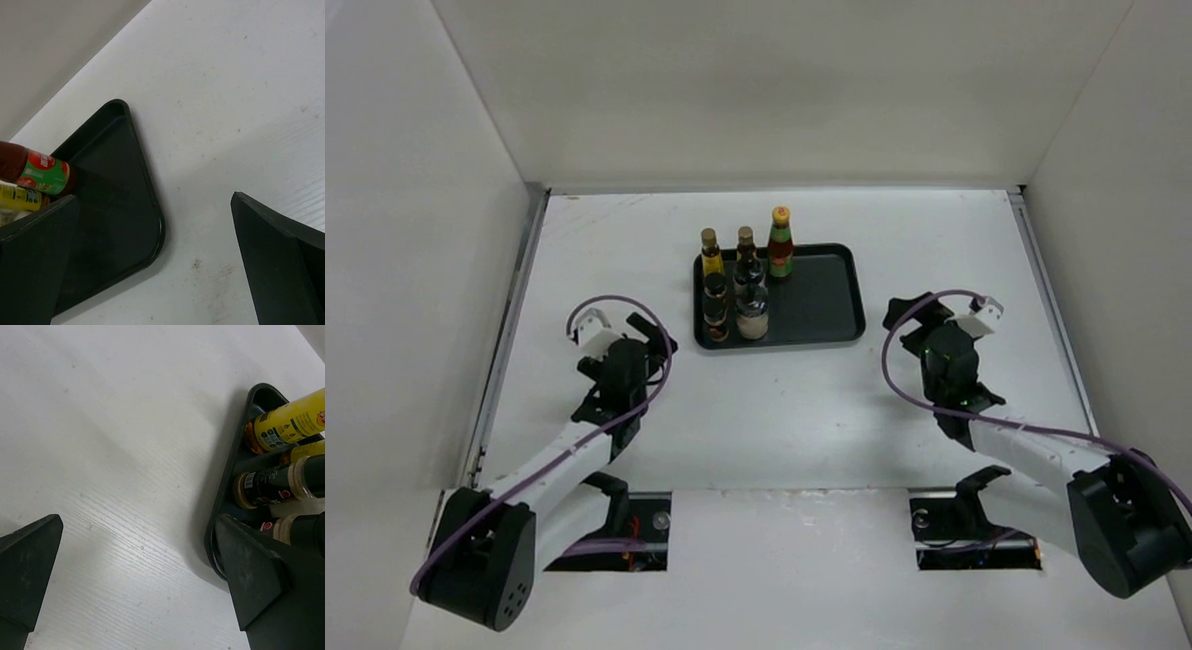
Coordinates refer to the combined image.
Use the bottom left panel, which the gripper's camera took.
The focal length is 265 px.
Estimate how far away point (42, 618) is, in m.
0.18
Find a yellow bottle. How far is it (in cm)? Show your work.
Position in the image: (300, 416)
Opposite edges: (296, 400), (312, 436)
Size in the image = √((312 - 296)² + (436 - 400)²) = 39 px
True size ≈ 3.8 cm
Depth = focal length · true size / size in the image = 265 · 3.8 / 39 = 25.8 cm
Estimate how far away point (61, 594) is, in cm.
18.8
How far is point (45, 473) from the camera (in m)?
0.20
